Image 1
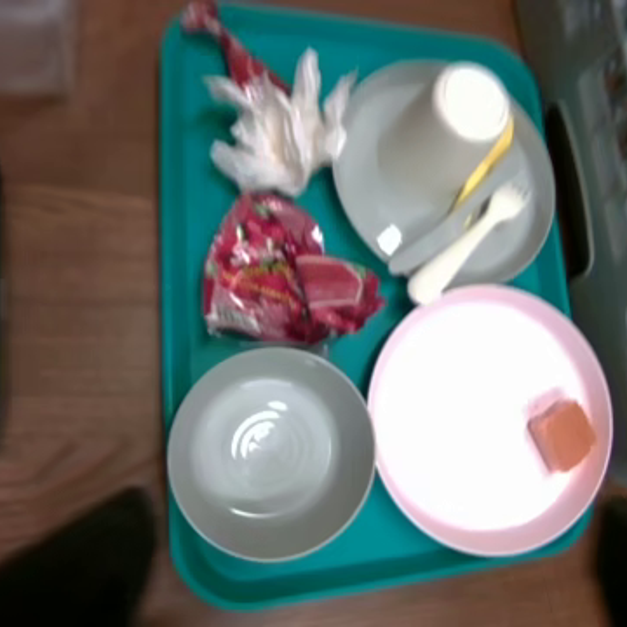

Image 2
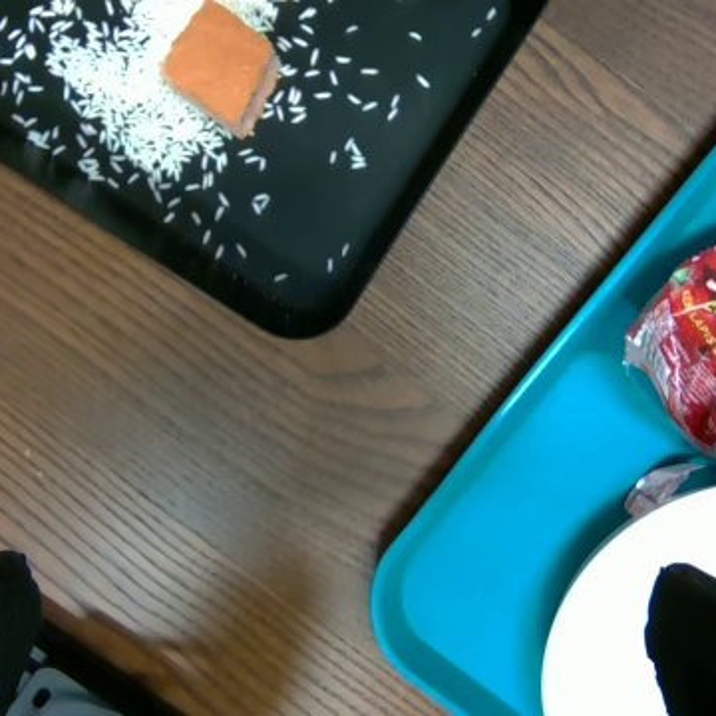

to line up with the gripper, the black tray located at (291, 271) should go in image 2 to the right.
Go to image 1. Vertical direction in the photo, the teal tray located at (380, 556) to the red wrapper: up.
